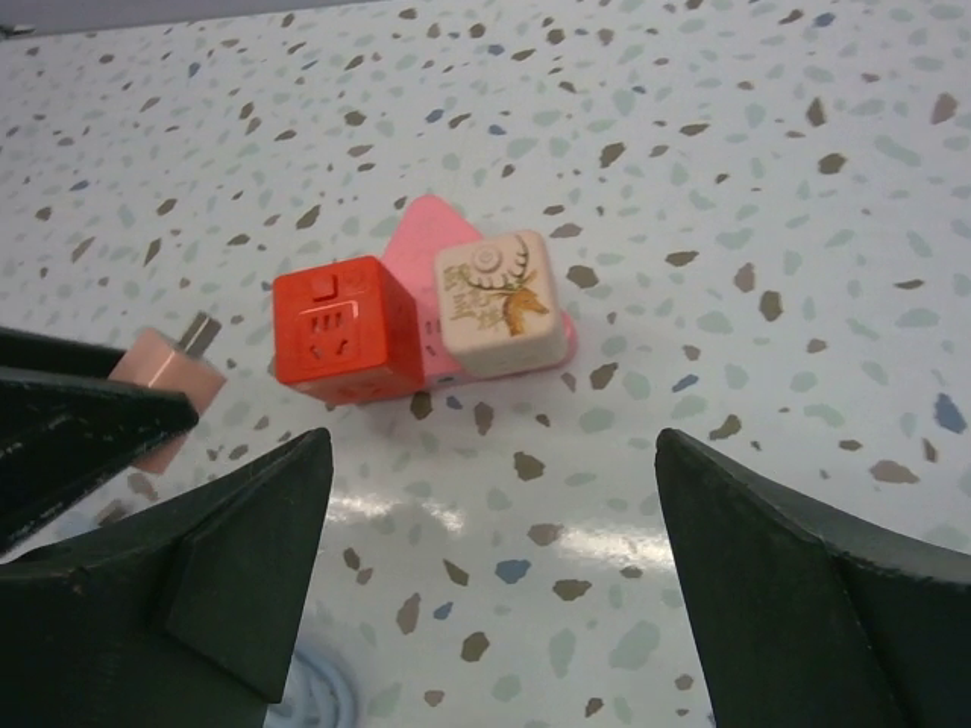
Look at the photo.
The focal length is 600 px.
State whether the fingertips appear to the right or left of the red cube-shaped socket adapter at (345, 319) in the image.
Answer: right
quick one: does the beige cube at (504, 326) move right or left to get to the red cube-shaped socket adapter?
Answer: left
So if the arm pushes the gripper 0.07 metres forward, do the fingertips end up past the red cube-shaped socket adapter or not?
Answer: no
